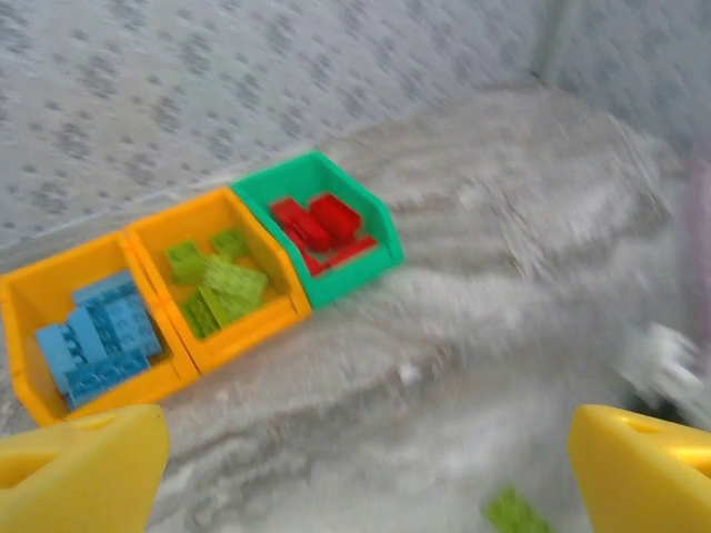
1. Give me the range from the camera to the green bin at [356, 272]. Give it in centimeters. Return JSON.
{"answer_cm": 46.1}
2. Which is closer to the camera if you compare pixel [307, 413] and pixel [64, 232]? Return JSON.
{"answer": "pixel [307, 413]"}
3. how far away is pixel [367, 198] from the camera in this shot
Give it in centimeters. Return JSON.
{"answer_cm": 48.4}
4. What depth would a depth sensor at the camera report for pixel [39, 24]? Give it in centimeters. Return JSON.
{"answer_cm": 45.2}
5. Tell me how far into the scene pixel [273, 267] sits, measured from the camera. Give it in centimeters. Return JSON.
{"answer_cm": 45.0}
